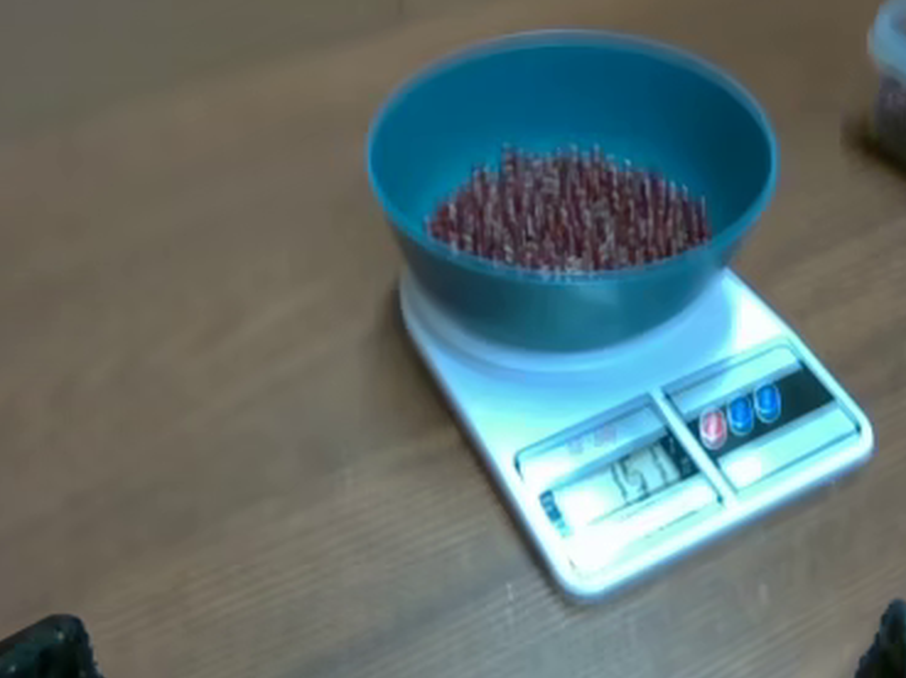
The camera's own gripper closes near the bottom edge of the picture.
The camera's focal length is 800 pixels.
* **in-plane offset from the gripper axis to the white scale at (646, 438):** Right by 0.066 metres / down by 0.096 metres
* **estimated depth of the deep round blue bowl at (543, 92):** 0.393 metres
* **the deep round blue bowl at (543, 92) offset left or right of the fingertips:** Right by 0.027 metres
